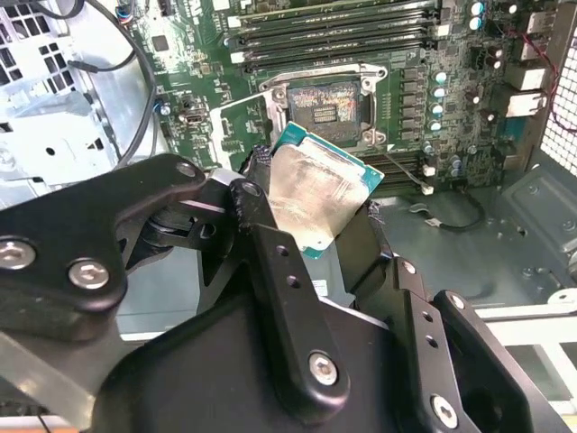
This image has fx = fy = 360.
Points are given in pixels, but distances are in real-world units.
The distance separating pixel (313, 38) and pixel (252, 38) is roughly 45 mm.
Of the cpu cover located at (236, 124) and pixel (336, 170), the one sitting further away is the cpu cover located at (236, 124).
Straight-line distance, the cpu cover located at (236, 124) to pixel (336, 170): 192 mm.
The distance of pixel (221, 142) from pixel (404, 134) is about 160 mm.
